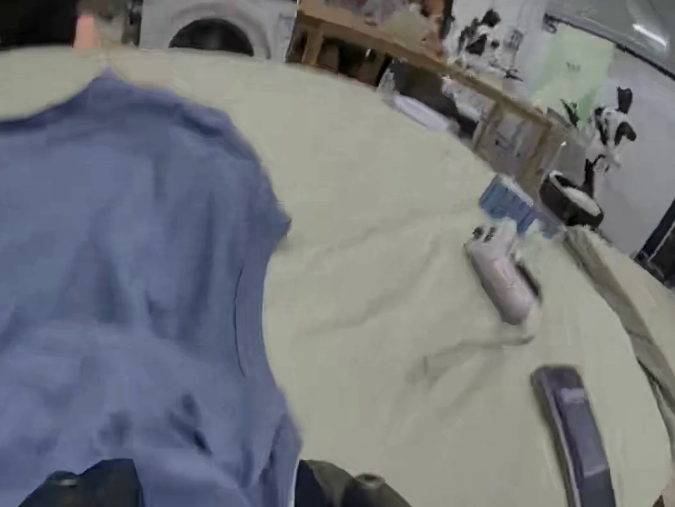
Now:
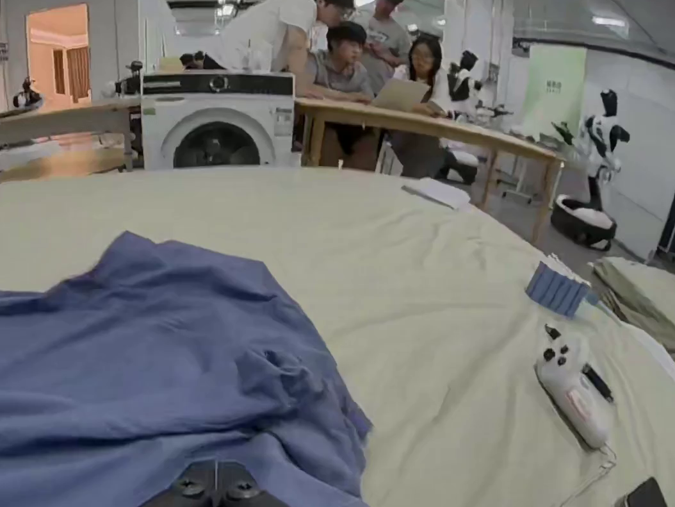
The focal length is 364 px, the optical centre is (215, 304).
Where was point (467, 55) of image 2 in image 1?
[491, 14]
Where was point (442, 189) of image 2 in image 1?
[423, 112]
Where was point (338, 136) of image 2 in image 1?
[339, 56]
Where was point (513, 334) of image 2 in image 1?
[451, 213]
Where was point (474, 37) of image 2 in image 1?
[504, 1]
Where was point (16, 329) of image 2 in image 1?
[2, 137]
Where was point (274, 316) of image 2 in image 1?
[226, 144]
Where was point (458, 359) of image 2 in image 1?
[390, 212]
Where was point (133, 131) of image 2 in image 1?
[133, 22]
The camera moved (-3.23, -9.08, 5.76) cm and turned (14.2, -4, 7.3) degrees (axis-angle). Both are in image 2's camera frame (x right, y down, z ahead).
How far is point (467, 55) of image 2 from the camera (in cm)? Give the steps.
Same point in image 1: (491, 14)
Lens distortion: too large to triangulate
Estimated depth ≈ 267.5 cm
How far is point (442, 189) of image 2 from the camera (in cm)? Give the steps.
Same point in image 1: (423, 112)
Lens distortion: too large to triangulate
Estimated depth ≈ 83.3 cm
